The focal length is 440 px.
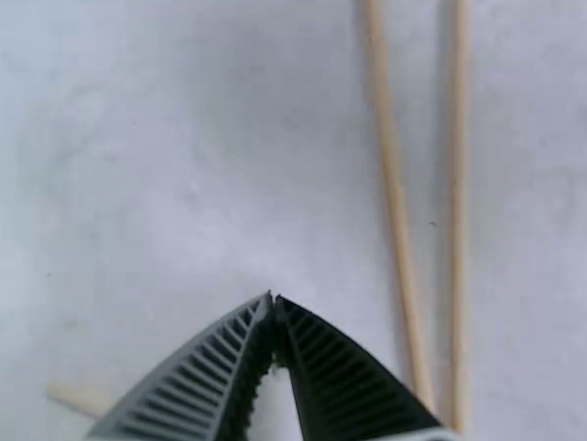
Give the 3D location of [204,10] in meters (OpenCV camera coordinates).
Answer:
(-0.032, -0.075, 0.162)

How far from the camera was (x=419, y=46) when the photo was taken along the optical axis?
0.147 m

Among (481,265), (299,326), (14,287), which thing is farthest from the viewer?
(14,287)

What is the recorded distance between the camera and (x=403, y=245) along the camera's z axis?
13.5 centimetres

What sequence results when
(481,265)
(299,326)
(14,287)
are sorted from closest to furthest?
(299,326)
(481,265)
(14,287)

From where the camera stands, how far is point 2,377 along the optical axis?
0.480ft

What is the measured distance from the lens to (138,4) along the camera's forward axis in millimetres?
167

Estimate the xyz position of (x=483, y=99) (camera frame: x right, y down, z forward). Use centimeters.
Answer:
(6.0, -3.8, 14.0)

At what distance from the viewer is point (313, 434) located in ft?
0.273

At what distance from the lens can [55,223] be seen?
0.154 metres

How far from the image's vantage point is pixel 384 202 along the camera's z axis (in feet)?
0.455

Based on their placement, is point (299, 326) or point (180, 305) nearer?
point (299, 326)

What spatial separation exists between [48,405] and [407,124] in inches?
5.71

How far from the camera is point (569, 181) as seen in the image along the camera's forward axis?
13.2 cm

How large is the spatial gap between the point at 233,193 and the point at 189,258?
0.083 feet

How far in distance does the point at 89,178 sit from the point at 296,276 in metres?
0.080

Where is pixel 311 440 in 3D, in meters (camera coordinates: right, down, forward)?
(0.003, 0.042, 0.084)

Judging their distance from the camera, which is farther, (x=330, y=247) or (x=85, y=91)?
(x=85, y=91)

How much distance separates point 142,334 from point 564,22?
0.167m

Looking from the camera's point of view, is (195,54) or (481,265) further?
(195,54)

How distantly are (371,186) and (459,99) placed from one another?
3.9 centimetres

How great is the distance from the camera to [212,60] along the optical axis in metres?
0.157
